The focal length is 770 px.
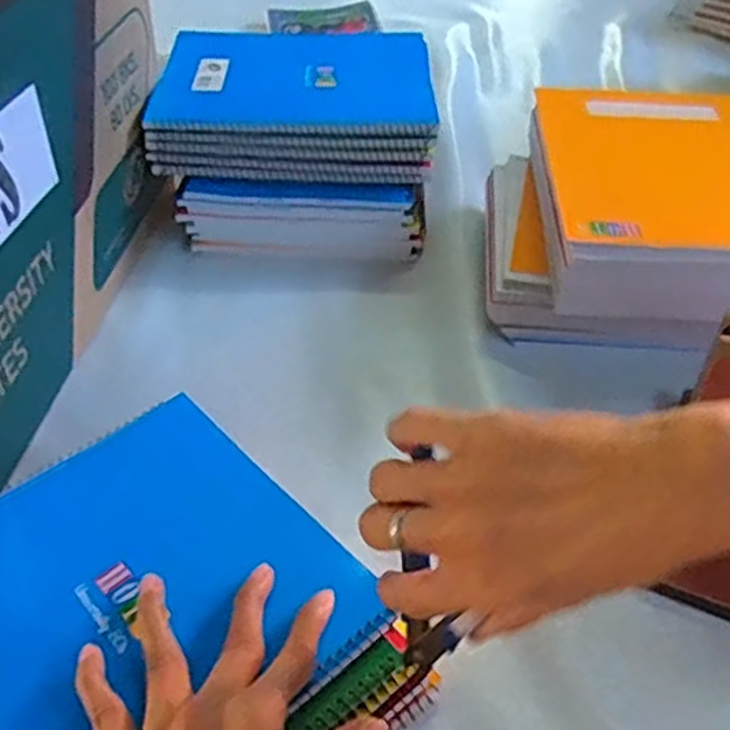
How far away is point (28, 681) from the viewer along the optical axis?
362 millimetres

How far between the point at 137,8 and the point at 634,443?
0.581m

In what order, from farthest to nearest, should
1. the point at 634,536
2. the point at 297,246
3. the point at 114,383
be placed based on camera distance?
the point at 297,246
the point at 114,383
the point at 634,536

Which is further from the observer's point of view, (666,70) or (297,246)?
(666,70)

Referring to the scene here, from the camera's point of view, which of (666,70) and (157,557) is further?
(666,70)

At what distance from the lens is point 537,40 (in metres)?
1.146

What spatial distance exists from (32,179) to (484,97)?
588mm

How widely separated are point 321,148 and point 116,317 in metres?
0.230

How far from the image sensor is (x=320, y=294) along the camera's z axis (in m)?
0.672

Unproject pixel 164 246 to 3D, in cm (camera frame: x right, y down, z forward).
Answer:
(-18.7, -11.1, 71.8)

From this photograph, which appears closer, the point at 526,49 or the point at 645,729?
the point at 645,729

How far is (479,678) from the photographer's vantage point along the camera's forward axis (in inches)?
16.52

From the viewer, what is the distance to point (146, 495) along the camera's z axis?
434 mm

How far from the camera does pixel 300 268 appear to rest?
2.268 ft

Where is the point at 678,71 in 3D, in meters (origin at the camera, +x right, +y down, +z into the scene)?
(0.435, -0.407, 1.064)

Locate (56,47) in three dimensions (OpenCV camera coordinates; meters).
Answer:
(-0.208, -0.215, 0.518)

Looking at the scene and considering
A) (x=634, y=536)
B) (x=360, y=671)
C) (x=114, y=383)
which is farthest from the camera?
(x=114, y=383)

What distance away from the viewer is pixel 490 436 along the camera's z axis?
294 mm

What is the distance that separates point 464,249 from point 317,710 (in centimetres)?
47.3

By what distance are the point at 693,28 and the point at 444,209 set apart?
619 millimetres

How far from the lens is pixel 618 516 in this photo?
27.1 centimetres

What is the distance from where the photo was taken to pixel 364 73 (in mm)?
733

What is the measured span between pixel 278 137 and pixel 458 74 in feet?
1.619
